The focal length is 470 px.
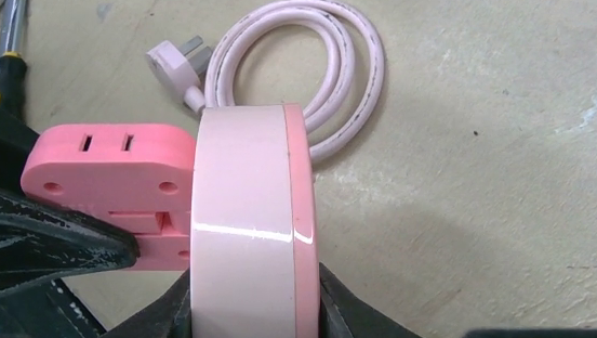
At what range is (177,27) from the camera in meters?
0.320

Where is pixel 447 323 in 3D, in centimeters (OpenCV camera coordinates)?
(6.4, 6.6, 20.4)

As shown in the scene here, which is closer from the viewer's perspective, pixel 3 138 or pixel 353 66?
pixel 3 138

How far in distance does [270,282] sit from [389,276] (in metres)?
0.132

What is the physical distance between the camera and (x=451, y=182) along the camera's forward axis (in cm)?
21.8

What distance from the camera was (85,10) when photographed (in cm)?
37.1

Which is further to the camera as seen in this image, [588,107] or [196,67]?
[196,67]

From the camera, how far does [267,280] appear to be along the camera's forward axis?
3.85 inches

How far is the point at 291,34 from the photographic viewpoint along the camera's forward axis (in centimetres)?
27.7

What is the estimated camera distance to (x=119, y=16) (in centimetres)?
35.1

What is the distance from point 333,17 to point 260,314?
0.206 m

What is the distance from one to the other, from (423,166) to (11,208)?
6.73 inches

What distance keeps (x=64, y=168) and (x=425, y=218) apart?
0.155 metres

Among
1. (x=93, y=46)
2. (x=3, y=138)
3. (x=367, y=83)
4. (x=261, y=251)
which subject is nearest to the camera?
(x=261, y=251)

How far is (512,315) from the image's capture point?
19.4cm

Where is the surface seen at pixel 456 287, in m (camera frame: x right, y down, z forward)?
(0.068, 0.051, 0.206)

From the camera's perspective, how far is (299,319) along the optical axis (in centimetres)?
9.8

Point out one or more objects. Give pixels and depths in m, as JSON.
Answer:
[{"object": "socket", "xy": [252, 244], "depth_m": 0.099}]
